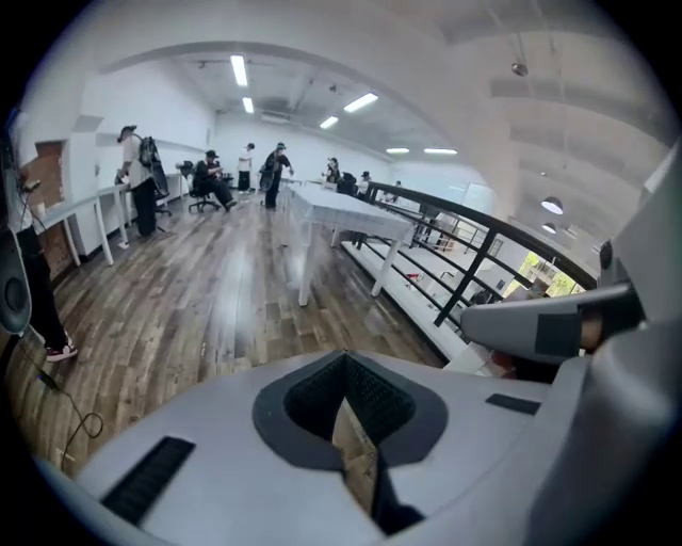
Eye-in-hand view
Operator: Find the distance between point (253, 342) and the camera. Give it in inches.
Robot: Around 33.0 in.
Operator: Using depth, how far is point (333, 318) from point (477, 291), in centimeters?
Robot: I get 736.1 cm.
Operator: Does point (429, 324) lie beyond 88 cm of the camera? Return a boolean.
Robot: True
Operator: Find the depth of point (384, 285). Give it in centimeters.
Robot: It's 160.8 cm away.
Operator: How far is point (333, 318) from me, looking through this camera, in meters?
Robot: 1.179 m, roughly.
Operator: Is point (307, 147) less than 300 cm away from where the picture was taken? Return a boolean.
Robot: False
